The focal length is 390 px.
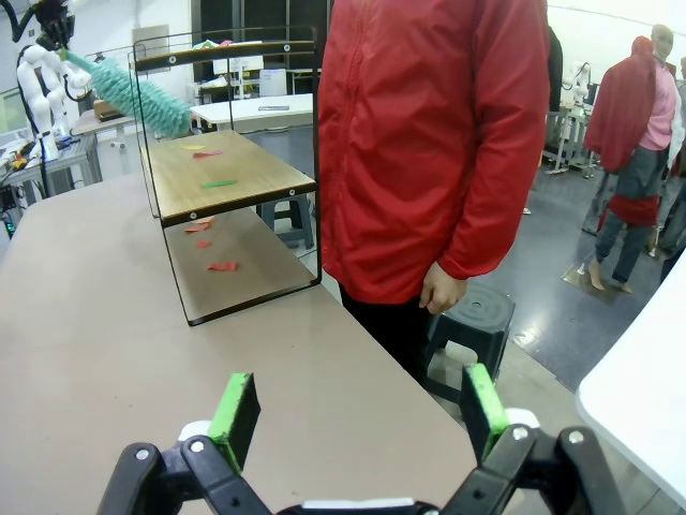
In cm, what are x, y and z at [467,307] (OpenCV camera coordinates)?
(42.6, 13.2, 127.8)

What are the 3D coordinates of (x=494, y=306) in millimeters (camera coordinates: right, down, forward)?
(528, 131, 1281)

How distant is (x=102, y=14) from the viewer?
3.843 m

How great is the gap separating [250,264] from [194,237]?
0.162 m

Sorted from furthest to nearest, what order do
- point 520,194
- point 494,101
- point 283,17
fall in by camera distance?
point 283,17
point 520,194
point 494,101

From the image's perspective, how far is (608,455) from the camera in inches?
43.96

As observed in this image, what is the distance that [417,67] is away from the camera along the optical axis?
1.474ft

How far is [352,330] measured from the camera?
19.66 inches

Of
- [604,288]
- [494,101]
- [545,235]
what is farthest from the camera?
[545,235]

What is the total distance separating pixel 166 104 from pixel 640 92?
2.116m

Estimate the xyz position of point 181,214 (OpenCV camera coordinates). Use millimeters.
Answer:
(-189, -64, 417)

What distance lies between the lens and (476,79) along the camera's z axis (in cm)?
44.9

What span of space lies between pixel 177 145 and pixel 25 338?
0.457 metres

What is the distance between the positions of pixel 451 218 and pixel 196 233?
479 mm

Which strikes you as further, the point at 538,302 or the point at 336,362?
the point at 538,302

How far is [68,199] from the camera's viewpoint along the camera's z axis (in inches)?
35.13

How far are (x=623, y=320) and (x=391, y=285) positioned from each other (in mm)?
1961

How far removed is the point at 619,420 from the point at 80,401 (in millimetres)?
648

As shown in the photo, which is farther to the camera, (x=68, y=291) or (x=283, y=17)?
(x=283, y=17)

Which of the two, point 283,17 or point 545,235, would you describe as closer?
point 545,235

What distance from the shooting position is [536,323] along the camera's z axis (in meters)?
1.826

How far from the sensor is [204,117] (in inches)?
69.71

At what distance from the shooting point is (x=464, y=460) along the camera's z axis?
0.338 m
